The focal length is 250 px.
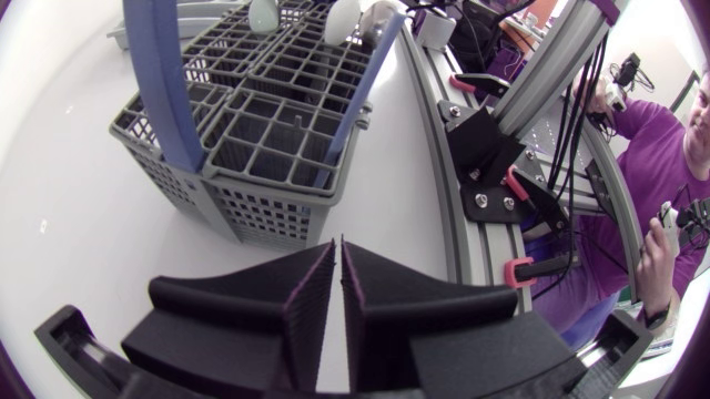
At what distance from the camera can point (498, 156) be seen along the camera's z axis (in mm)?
207

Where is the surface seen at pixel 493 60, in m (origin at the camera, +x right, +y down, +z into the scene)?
(0.934, -0.758, 1.253)

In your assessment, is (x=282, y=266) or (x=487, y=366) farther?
(x=282, y=266)

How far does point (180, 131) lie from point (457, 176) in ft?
0.757

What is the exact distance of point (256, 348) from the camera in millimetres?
33

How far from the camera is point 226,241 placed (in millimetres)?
198

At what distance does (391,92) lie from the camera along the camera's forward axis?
0.344 meters

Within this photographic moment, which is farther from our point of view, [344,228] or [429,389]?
[344,228]

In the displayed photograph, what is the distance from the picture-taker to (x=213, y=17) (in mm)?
373

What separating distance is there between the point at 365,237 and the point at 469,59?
4.069ft

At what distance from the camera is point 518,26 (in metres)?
1.039

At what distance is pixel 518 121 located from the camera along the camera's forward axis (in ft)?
0.605

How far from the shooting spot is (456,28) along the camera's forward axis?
35.95 inches

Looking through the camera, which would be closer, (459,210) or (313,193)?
(313,193)

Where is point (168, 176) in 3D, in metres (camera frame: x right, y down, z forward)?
(-0.109, -0.002, 0.128)

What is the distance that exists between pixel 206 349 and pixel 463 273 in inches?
8.45

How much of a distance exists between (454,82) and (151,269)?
0.425 m
